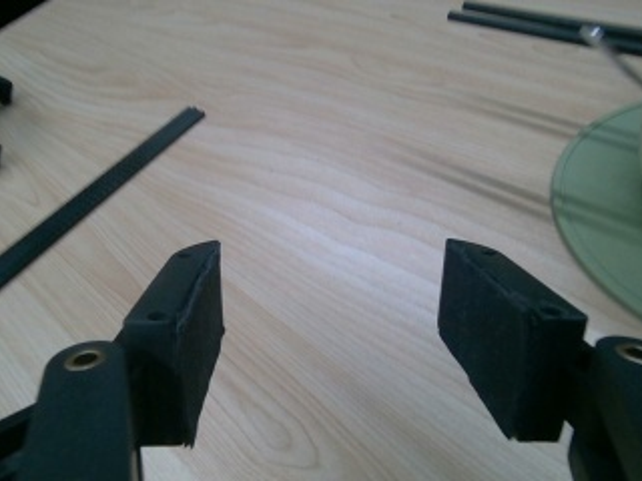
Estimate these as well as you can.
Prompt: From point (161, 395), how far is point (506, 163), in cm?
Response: approx. 23.4 centimeters

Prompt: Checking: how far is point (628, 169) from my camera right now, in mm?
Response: approx. 230 millimeters

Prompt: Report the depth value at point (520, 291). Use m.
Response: approx. 0.076 meters

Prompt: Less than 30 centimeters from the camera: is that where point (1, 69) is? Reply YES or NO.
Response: NO

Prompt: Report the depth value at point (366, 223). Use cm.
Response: approx. 24.2 centimeters

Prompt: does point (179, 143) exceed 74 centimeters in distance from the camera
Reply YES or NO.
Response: NO

